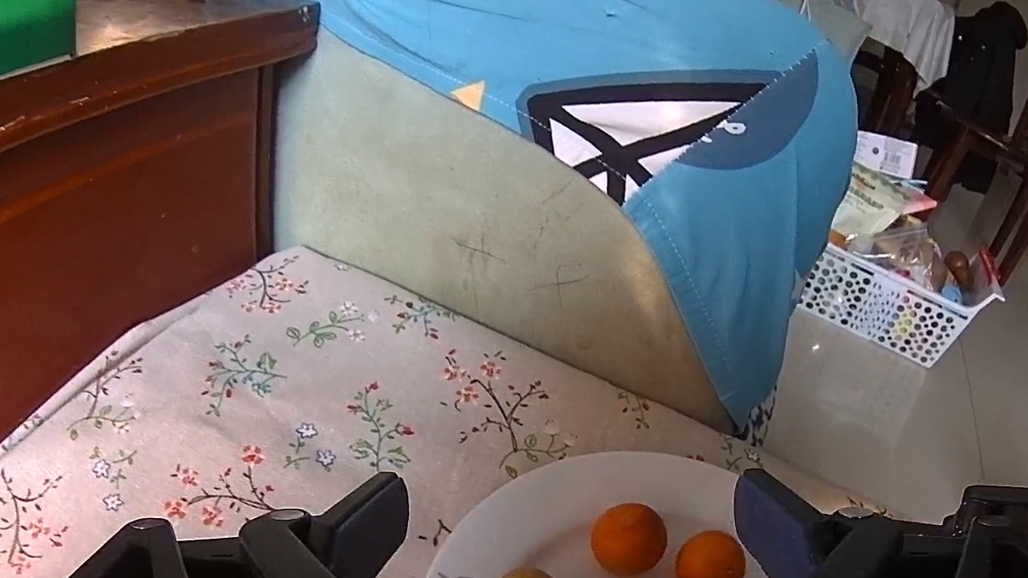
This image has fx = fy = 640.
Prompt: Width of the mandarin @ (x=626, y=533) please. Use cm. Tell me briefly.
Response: Best guess: 3.1 centimetres.

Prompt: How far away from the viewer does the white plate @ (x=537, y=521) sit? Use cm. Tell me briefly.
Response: Around 26.1 centimetres.

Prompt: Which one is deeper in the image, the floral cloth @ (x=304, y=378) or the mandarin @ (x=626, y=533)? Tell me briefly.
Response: The floral cloth sits farther back.

